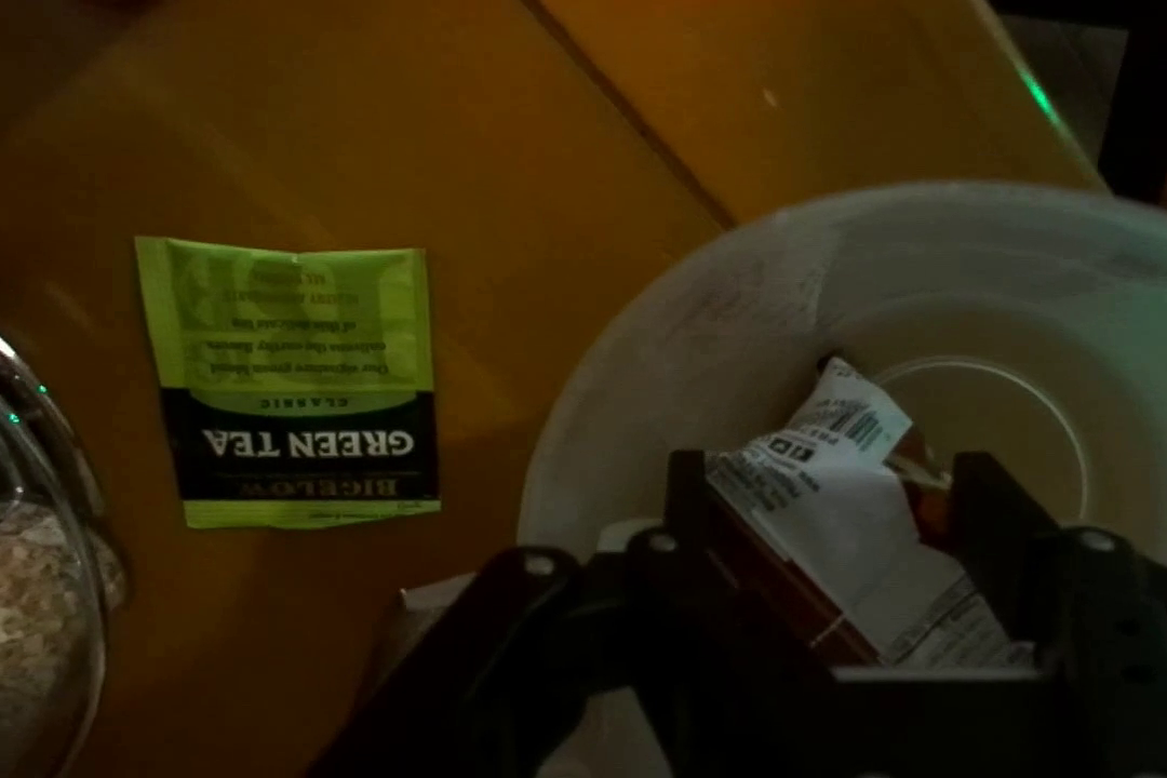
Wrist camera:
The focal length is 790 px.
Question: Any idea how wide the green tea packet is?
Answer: approximately 0.067 meters

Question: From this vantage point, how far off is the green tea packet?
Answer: approximately 0.203 meters

